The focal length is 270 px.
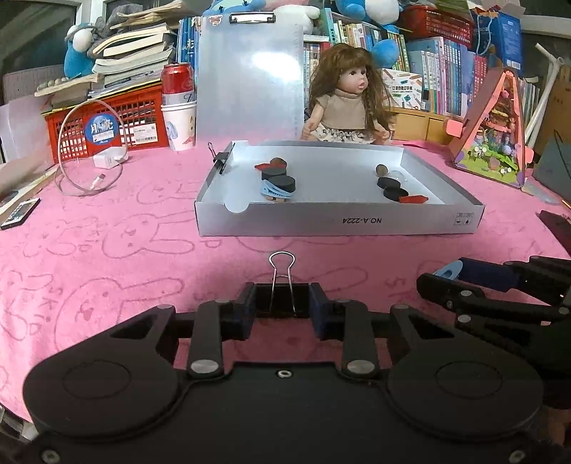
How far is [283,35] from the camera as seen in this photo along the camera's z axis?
46.8 centimetres

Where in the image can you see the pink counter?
(107, 250)

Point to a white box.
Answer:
(338, 225)

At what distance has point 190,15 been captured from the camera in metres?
0.45

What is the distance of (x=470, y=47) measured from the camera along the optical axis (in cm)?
51.6

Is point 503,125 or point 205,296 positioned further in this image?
point 503,125

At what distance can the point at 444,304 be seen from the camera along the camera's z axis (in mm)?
144

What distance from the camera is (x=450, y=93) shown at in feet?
1.91

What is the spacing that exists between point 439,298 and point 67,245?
344 millimetres

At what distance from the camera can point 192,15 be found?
17.78 inches

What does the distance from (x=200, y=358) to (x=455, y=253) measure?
252 millimetres

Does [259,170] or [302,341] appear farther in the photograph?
[259,170]

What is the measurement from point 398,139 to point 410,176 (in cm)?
27.0

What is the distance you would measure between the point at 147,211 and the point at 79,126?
19.04 inches

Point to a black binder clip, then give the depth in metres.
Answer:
[282,299], 0.146 metres

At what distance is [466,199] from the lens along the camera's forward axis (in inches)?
10.62

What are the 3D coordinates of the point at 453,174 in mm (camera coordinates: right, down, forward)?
(331, -99, 439)

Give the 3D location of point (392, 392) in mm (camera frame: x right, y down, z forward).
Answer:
(24, 38, 48)

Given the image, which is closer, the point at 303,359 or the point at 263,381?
the point at 263,381

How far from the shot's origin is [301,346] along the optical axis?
14.6 cm
